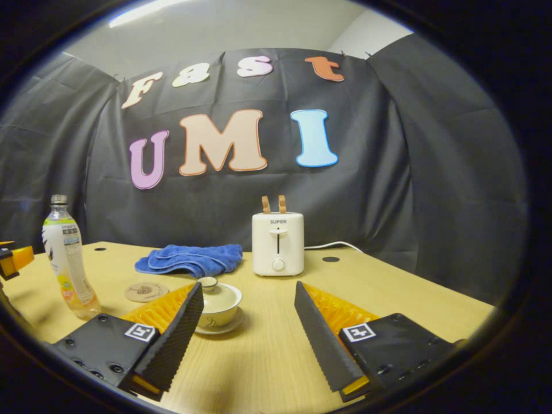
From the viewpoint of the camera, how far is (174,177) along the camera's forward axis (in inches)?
31.15

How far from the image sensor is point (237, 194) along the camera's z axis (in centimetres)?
79.9

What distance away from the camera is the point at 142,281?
1.103 feet

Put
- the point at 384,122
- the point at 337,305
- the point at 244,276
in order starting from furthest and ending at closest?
1. the point at 384,122
2. the point at 244,276
3. the point at 337,305

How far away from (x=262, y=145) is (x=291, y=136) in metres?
0.139

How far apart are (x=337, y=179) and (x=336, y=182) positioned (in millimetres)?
17

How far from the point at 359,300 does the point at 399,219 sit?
652 millimetres

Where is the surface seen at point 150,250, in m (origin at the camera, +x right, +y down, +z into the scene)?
(-0.550, 0.222, 0.652)

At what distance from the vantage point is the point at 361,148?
2.423 ft

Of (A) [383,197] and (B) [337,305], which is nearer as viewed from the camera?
(B) [337,305]

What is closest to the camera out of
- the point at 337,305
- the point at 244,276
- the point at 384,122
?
the point at 337,305

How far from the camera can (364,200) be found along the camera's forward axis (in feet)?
2.469

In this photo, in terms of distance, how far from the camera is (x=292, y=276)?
1.510 feet

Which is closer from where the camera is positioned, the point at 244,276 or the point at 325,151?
the point at 244,276

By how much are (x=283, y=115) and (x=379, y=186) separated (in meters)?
0.579

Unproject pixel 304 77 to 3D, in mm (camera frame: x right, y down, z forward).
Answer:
(186, -803, 770)

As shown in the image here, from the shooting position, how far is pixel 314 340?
3.16 inches

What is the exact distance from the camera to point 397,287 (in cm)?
32.0

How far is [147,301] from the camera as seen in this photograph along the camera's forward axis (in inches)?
9.57

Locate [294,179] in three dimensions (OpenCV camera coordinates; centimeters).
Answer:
(8.0, -13.7, 78.7)

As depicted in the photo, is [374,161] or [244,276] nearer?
[244,276]

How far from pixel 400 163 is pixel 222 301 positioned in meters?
0.943

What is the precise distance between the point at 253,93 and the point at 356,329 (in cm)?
102.8
